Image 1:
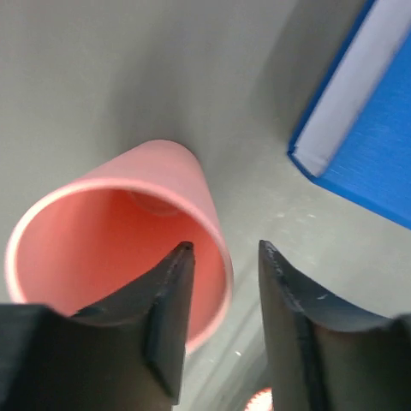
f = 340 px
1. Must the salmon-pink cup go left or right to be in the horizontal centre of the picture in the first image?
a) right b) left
a
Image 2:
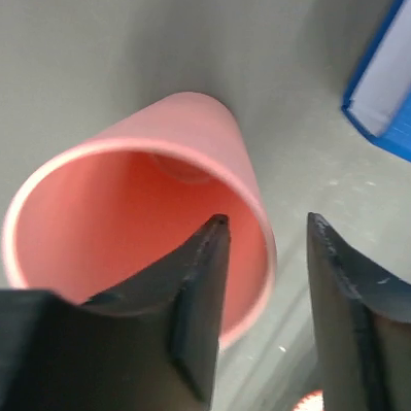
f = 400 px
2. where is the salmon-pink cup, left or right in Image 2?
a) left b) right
a
